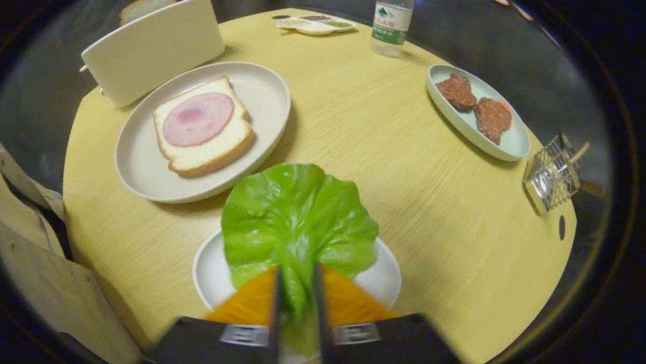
Question: In terms of depth, which comes first from the camera: the spot at pixel (259,284) or the spot at pixel (194,216)?
Answer: The spot at pixel (259,284)

Question: What's the camera's distance to the spot at pixel (402,278)? No need to be exact.
Answer: 16 cm

Question: From this vantage point, how far off is the spot at pixel (187,212)? No need to be exact.
Answer: 16 cm

